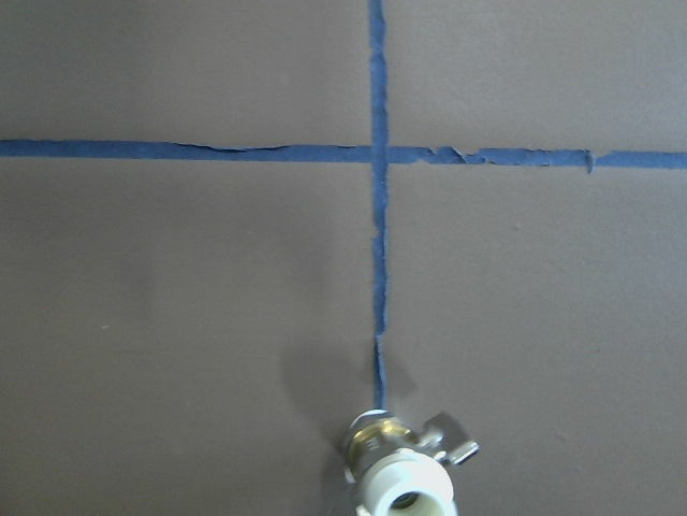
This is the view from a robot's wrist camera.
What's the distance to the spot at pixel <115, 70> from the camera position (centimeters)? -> It's 28.6 cm away.
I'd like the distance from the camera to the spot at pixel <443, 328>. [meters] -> Approximately 0.294 m.
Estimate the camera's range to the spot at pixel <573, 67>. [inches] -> About 11.8 in.
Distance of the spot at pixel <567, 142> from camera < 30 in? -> Yes
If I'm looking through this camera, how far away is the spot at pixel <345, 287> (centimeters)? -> Somewhere near 29.1 cm.
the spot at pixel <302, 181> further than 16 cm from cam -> Yes
